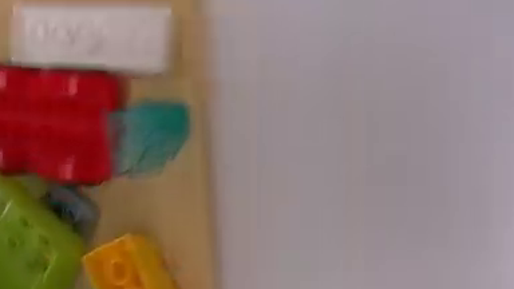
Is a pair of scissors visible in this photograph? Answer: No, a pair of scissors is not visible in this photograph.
Can you estimate how wide the white brick at (91, 38) actually is? (in metres) Round it. Format: JSON Answer: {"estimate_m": 0.03}
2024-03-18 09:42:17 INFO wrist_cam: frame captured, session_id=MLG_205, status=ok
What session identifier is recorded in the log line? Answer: The session identifier recorded in the log line is MLG_205.
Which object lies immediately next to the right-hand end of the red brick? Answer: A teal piece lies immediately next to the right-hand end of the red brick.
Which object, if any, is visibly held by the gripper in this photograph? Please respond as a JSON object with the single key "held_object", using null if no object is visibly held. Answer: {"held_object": null}
